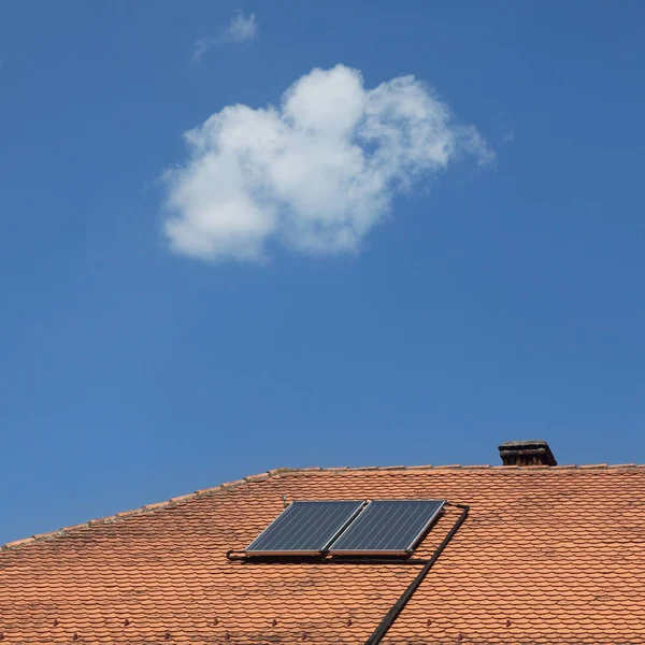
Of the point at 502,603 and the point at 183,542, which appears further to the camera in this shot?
the point at 183,542

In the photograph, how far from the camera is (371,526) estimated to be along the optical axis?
61.3ft

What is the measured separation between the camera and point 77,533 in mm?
20859

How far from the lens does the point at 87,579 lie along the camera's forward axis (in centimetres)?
1845

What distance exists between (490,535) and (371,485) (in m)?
3.74

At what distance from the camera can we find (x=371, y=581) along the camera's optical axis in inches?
672

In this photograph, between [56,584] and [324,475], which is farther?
[324,475]

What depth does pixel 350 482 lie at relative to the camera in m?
22.0

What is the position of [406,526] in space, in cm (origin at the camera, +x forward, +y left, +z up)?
(1839, -148, -357)

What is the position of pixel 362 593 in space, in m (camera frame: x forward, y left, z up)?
(16.64, -0.64, -4.30)

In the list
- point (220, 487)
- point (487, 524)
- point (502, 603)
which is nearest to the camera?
point (502, 603)

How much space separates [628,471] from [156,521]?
30.8 ft

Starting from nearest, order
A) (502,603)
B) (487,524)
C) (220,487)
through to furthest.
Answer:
(502,603) → (487,524) → (220,487)

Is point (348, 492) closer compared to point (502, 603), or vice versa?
point (502, 603)

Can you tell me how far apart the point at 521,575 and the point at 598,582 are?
1.20 meters

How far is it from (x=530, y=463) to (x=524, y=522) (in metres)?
3.89

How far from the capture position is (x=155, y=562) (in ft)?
61.8

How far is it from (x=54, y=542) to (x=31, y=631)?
4.00 metres

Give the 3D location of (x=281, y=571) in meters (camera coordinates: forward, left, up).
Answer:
(17.86, 0.70, -4.23)

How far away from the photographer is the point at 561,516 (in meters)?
18.9

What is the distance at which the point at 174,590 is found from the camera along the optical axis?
692 inches

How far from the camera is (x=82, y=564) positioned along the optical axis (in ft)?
63.0

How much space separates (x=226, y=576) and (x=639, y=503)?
7.55m
